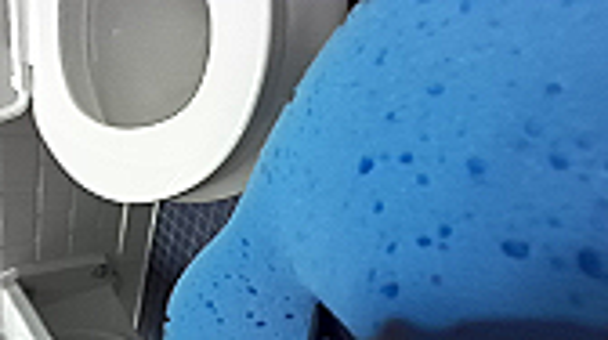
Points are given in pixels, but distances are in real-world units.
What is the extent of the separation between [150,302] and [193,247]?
1.289 feet

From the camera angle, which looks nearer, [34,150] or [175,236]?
[34,150]

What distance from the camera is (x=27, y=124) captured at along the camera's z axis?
2.432 feet

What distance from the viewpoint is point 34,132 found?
755 millimetres

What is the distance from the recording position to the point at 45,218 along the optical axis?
86.5cm

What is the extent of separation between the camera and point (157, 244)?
1109mm

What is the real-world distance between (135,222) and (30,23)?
30.80 inches

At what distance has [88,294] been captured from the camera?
1.005m

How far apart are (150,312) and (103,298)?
0.223 meters

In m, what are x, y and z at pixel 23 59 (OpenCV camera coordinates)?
(-0.389, -0.162, 0.448)

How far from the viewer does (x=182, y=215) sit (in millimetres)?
1000

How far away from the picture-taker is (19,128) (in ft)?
2.409

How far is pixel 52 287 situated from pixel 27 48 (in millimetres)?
774

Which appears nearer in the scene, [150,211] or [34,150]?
[34,150]

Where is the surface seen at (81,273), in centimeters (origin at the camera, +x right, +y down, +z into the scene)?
(-66.3, 31.1, 97.3)

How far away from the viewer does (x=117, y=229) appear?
3.455 feet

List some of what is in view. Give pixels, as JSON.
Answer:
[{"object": "sponge", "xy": [436, 153]}]
